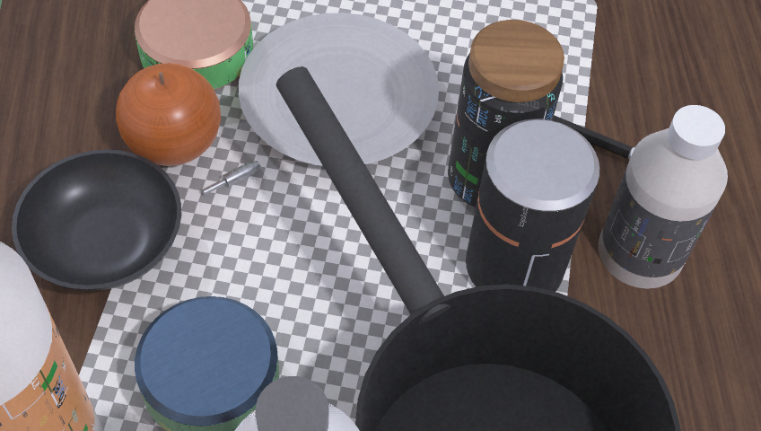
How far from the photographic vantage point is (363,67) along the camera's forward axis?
2.646 ft

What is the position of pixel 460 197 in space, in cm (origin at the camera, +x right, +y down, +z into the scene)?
(5.6, -1.3, 74.0)

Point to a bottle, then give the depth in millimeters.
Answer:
(665, 199), 635 millimeters

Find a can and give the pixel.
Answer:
(205, 365)

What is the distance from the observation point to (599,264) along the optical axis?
724 mm

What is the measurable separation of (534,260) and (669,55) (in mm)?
271

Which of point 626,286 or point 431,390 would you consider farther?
point 626,286

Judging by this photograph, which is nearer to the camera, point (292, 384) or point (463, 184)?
point (292, 384)

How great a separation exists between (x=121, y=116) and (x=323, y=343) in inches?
8.05

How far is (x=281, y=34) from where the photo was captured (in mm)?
807

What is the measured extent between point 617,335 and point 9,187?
424 mm

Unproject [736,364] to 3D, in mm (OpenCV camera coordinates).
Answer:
(228, 95, 687)

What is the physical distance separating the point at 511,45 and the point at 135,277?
0.274 m

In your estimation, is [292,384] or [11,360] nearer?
[292,384]

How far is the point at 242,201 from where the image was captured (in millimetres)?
740

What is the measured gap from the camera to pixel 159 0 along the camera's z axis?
79.4 cm

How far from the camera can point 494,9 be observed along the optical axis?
0.851 meters

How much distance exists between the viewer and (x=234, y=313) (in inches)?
25.71

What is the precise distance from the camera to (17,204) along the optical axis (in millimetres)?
699
